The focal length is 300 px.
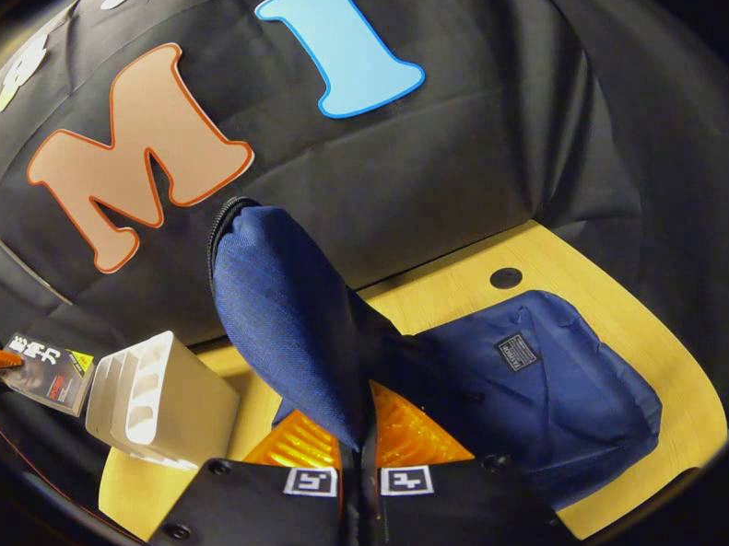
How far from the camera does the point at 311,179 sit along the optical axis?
1.282 ft

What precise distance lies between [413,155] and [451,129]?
0.250 feet

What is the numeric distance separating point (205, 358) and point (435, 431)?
680 millimetres

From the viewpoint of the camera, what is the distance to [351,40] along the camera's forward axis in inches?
11.32

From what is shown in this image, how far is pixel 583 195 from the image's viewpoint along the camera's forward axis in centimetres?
46.5

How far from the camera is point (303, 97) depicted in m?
0.325

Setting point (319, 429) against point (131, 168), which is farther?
point (131, 168)

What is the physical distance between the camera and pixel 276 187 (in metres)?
0.390

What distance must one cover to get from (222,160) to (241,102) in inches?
3.88

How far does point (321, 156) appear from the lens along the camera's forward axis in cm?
37.5

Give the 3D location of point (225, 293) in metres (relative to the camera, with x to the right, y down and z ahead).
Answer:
(-0.051, 0.009, 0.099)

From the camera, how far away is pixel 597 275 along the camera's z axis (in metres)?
0.343

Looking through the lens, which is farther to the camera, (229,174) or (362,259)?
(362,259)

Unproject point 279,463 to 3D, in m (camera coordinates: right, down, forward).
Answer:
(-0.027, 0.070, 0.073)

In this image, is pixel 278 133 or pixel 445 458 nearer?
pixel 445 458

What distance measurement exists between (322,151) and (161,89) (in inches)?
10.90

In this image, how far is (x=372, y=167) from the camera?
392 mm
